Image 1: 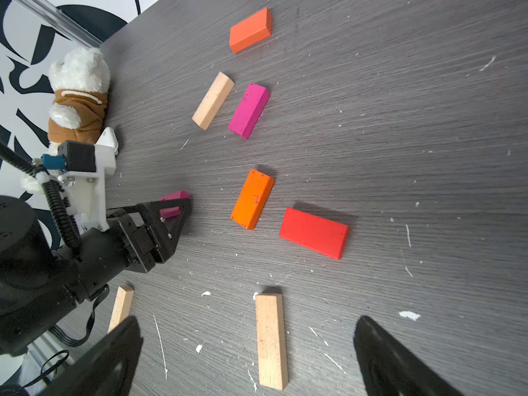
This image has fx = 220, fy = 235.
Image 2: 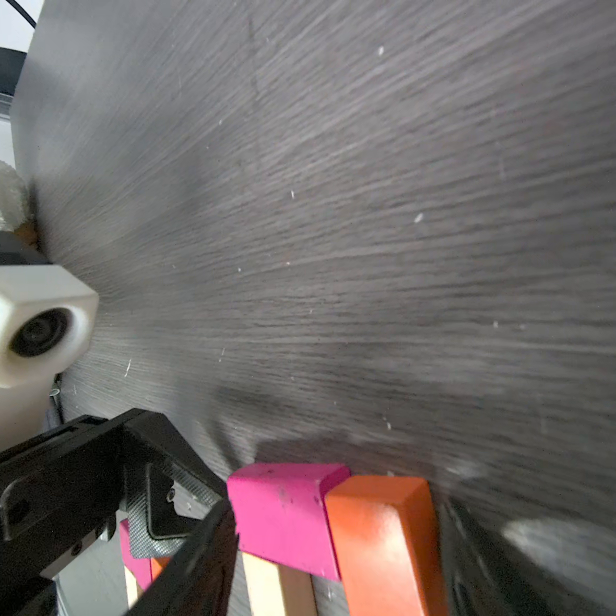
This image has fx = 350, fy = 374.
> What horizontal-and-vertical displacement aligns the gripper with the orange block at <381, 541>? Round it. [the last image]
Move the gripper 1 centimetre right and 0 centimetres down.
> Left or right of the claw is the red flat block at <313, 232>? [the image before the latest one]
The red flat block at <313, 232>? right.
